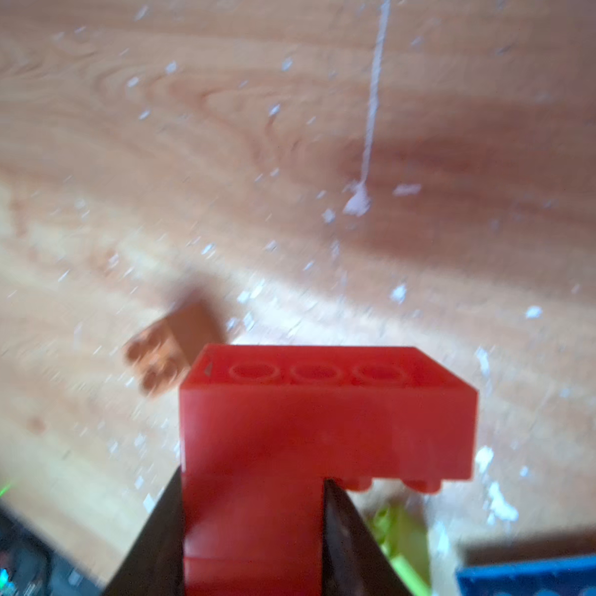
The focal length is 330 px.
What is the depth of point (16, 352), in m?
0.288
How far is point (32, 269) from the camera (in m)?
0.259
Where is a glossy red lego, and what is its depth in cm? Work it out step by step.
Position in the image: (325, 412)
Endpoints: (181, 470), (472, 470)
Size in the image = 472 - 181 = 291 px
Real size ≈ 6.4 cm
Distance = focal length × real size / size in the image = 330 × 6.4 / 291 = 7.3 cm
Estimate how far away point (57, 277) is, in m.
0.248
